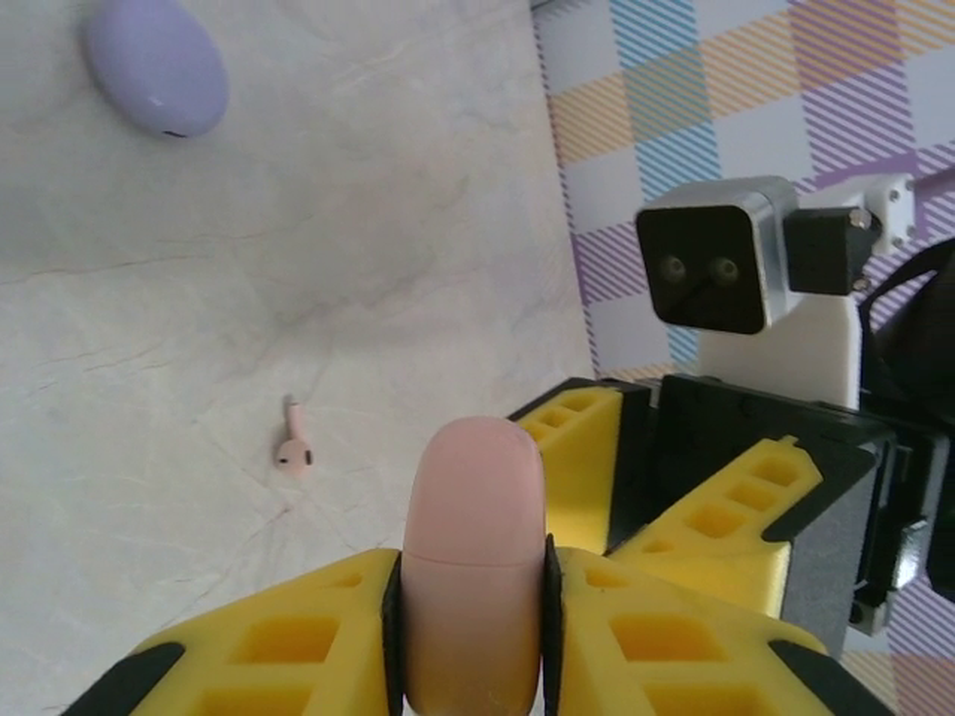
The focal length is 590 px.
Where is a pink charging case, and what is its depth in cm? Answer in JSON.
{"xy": [475, 522], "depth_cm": 7.7}
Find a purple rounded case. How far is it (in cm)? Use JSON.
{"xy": [157, 67], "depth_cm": 20.6}
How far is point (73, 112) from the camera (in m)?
0.193
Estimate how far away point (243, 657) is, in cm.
6.2
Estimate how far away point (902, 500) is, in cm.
15.8
